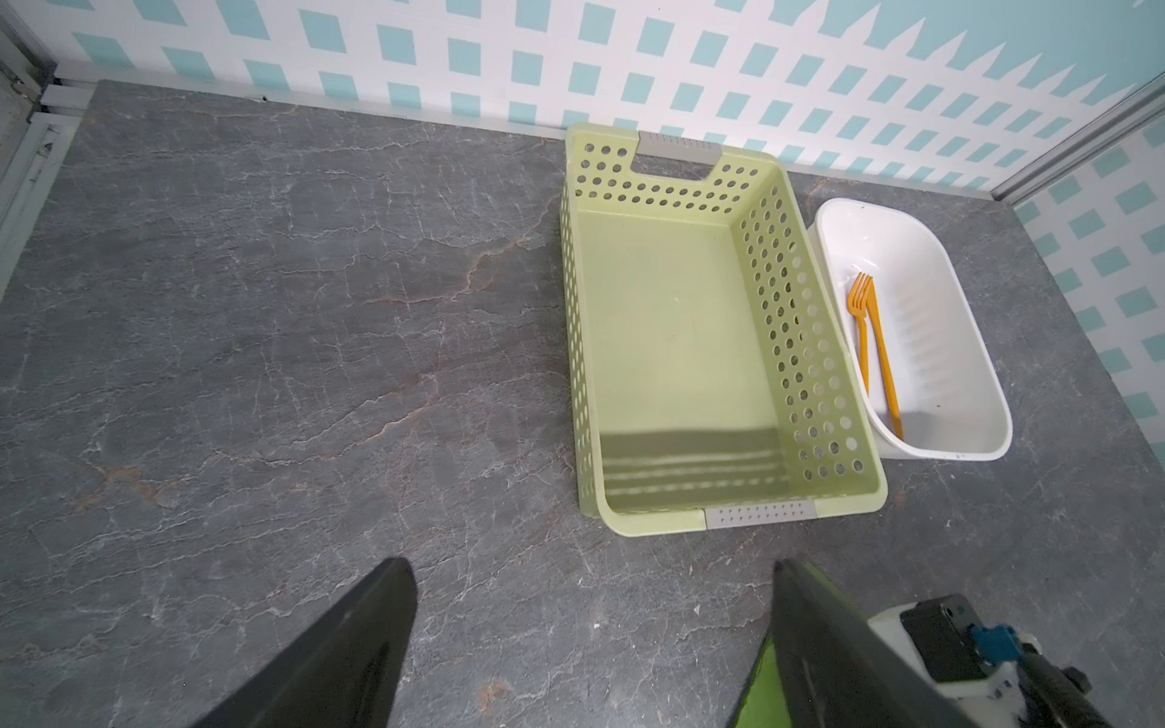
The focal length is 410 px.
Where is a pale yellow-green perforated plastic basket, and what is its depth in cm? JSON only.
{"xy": [722, 428], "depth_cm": 35.6}
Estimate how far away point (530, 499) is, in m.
0.30
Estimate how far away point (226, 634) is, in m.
0.23
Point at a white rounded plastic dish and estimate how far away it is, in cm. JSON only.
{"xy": [867, 238], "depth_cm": 45.9}
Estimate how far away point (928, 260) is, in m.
0.44
